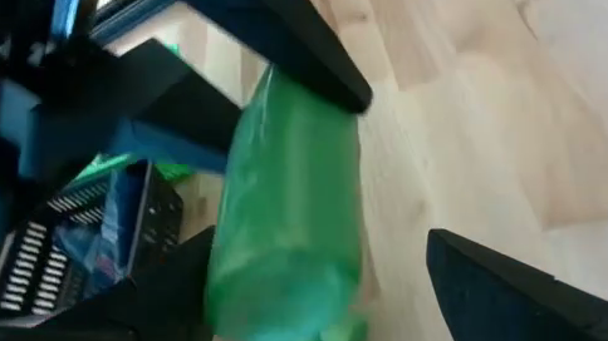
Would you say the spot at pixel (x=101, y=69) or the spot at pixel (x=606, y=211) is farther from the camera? the spot at pixel (x=606, y=211)
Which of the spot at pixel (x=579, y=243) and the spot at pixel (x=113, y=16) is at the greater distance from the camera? the spot at pixel (x=113, y=16)
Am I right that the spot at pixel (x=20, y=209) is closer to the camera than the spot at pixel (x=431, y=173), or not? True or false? true
